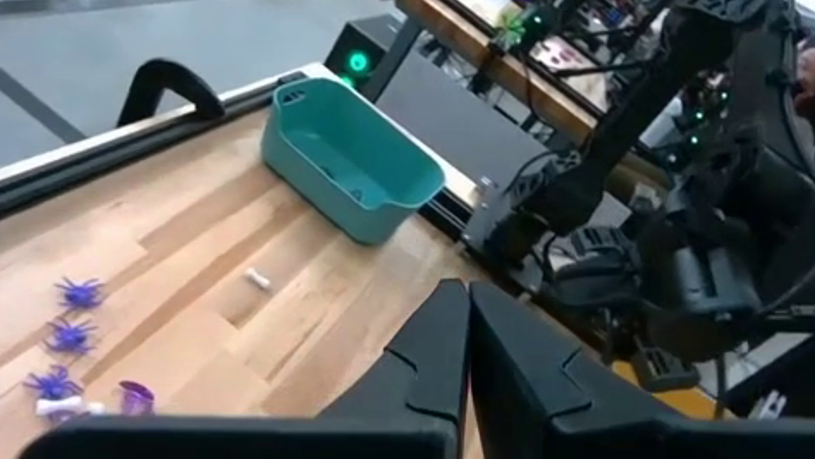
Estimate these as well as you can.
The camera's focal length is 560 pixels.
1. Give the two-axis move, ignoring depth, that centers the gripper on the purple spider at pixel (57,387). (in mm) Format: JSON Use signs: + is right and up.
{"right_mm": -242, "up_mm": -169}
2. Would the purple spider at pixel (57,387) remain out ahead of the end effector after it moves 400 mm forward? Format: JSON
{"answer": false}
